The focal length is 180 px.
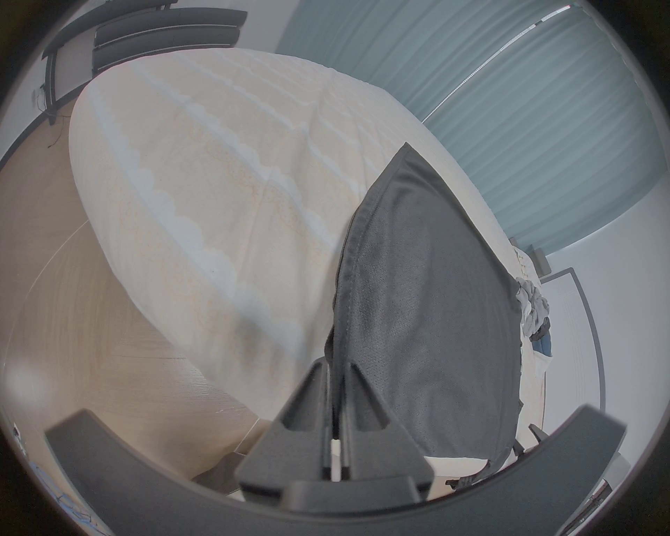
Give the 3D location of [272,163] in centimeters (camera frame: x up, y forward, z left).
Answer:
(8.5, 13.1, 5.0)

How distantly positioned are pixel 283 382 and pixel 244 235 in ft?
0.29

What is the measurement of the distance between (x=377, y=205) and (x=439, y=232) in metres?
0.13

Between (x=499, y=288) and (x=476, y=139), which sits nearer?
(x=499, y=288)

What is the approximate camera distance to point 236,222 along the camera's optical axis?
4.02 inches

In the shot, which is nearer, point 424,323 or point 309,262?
point 309,262

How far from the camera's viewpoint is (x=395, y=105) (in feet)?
2.26

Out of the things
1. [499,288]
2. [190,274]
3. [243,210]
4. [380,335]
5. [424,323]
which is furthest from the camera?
[499,288]

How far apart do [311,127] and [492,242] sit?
671mm

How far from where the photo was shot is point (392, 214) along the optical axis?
0.19 meters

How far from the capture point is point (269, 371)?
0.09 m

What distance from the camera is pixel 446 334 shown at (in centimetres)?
17.3

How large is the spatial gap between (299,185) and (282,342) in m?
0.12

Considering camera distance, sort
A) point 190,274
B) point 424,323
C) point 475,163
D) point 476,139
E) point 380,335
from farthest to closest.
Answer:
point 475,163
point 476,139
point 424,323
point 380,335
point 190,274

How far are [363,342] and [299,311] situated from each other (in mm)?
49

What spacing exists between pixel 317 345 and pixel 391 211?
0.16 meters

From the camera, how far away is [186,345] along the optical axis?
8.1 cm

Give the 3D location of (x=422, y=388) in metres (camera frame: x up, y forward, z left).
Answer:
(-0.103, 0.128, -0.076)

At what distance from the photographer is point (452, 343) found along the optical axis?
17.2 centimetres

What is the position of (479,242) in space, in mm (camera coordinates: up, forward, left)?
(59, 351, -342)

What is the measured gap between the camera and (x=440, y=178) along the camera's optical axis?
0.32m

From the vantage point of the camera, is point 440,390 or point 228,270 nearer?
point 228,270

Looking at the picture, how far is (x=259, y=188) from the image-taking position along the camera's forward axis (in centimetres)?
11.7
